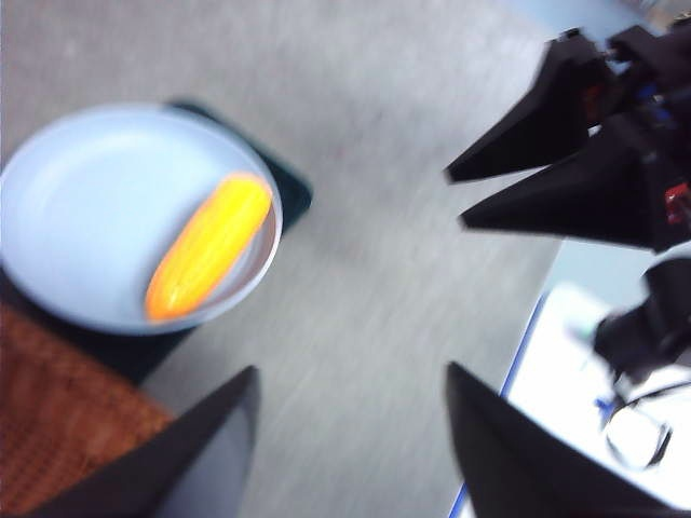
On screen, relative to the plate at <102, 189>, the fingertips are lower.
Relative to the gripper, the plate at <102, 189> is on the left.
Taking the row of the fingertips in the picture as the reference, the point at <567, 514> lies below it.
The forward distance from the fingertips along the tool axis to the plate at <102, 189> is 29 centimetres.
